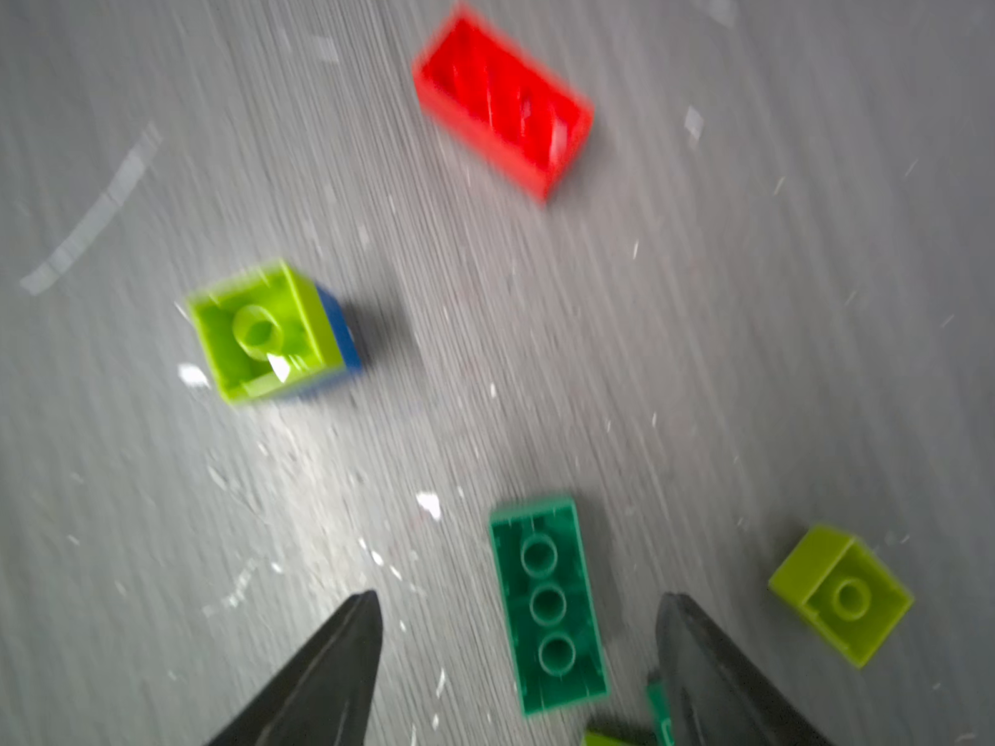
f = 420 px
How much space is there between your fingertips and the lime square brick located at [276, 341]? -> 0.106 m.
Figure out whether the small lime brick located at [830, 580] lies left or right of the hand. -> Right.
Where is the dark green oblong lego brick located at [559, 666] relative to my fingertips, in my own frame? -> Right 0.010 m, down 0.063 m, forward 0.027 m.
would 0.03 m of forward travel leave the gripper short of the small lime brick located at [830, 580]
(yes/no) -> Yes.
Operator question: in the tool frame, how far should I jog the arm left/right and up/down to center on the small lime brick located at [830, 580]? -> Right 0.112 m, down 0.047 m.
